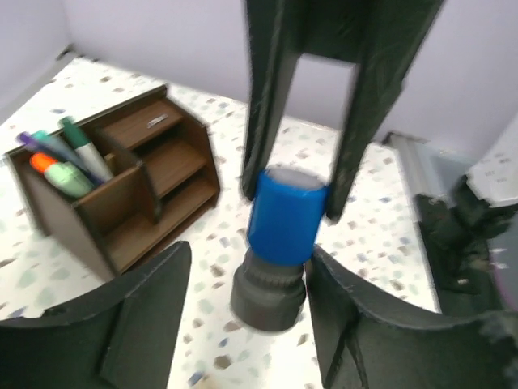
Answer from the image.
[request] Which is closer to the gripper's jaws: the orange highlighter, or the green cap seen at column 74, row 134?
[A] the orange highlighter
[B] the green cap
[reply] A
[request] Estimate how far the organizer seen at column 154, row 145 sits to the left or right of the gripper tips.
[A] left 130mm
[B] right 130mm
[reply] A
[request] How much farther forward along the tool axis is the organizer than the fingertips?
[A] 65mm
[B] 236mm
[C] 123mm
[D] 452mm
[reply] B
